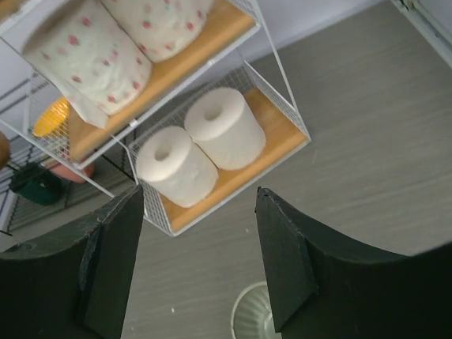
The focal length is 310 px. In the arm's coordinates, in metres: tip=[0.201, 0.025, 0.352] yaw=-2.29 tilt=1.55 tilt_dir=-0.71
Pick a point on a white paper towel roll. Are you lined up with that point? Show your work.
White paper towel roll: at (171, 163)
Spot straight below the gripper: (334, 320)
Gap right in the picture ~ -0.174 m
Gap up in the picture ~ 0.223 m
Picture right, in the arm's axes = (cos(yaw), sin(yaw)) = (cos(-2.29), sin(-2.29)) = (-0.659, -0.752)
Picture up, in the arm's axes = (-sin(yaw), cos(yaw)) = (0.752, -0.659)
Move = gap right * picture right + gap up * picture up = -0.174 * (-0.659, -0.752) + 0.223 * (0.752, -0.659) = (0.282, -0.016) m
New position = tip + move = (0.201, 0.025) + (0.282, -0.016) = (0.483, 0.009) m
Distance to move = sqrt(0.282**2 + (-0.016)**2) = 0.282 m
Lined up (within 0.02 m)? 0.282 >= 0.02, so no
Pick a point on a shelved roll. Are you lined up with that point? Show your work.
Shelved roll: at (80, 49)
Spot straight below the gripper: (334, 320)
Gap right in the picture ~ -0.145 m
Gap up in the picture ~ 0.222 m
Picture right, in the arm's axes = (cos(yaw), sin(yaw)) = (cos(-2.29), sin(-2.29)) = (-0.659, -0.752)
Picture up, in the arm's axes = (-sin(yaw), cos(yaw)) = (0.752, -0.659)
Move = gap right * picture right + gap up * picture up = -0.145 * (-0.659, -0.752) + 0.222 * (0.752, -0.659) = (0.262, -0.037) m
New position = tip + move = (0.201, 0.025) + (0.262, -0.037) = (0.463, -0.012) m
Distance to move = sqrt(0.262**2 + (-0.037)**2) = 0.265 m
Lined up (within 0.02 m)? 0.265 >= 0.02, so no
